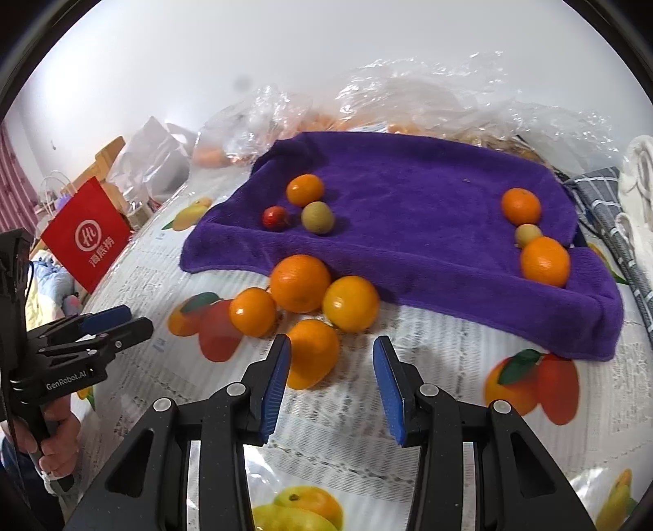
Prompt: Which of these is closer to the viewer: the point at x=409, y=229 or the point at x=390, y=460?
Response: point at x=390, y=460

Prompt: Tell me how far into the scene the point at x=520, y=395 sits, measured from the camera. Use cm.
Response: 10.7

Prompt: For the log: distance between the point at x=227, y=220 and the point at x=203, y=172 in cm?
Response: 25.5

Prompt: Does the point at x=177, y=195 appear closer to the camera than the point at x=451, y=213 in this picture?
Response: Nope.

